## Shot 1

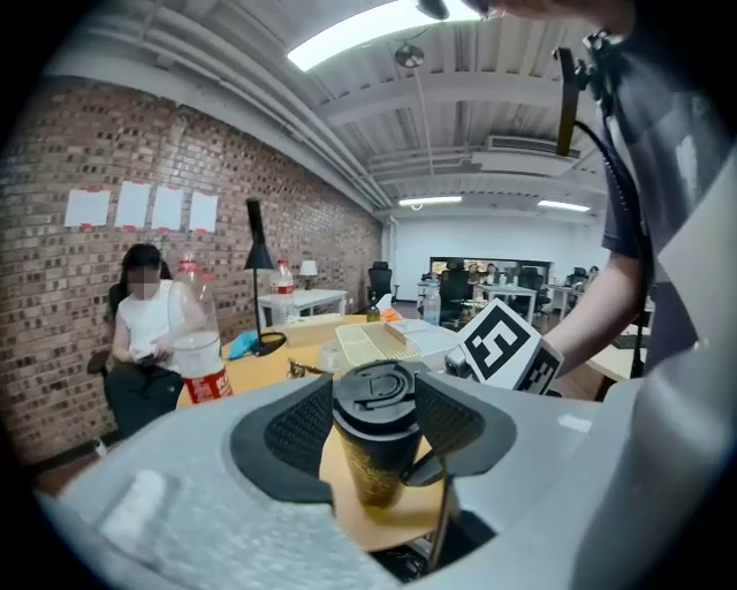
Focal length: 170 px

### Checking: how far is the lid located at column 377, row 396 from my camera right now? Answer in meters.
0.12

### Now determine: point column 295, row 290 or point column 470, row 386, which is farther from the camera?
point column 295, row 290

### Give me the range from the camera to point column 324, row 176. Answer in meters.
2.22

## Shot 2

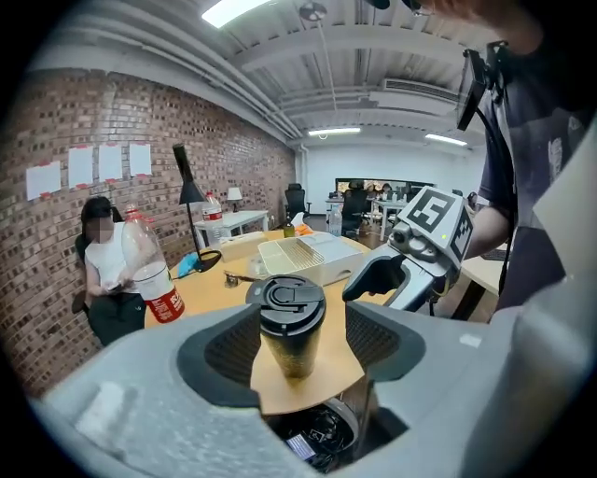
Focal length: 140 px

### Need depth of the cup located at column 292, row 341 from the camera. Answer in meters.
0.12

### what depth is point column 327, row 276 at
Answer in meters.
0.43

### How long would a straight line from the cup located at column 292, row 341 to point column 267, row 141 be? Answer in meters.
3.47

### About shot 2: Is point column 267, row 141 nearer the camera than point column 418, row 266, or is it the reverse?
point column 418, row 266

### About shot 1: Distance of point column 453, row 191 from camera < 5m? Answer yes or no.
Yes.

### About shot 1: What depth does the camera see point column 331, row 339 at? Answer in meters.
0.66

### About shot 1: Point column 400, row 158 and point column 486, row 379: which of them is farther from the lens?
point column 400, row 158

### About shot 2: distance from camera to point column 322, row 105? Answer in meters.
2.09

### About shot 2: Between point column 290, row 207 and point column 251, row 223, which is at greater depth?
point column 290, row 207

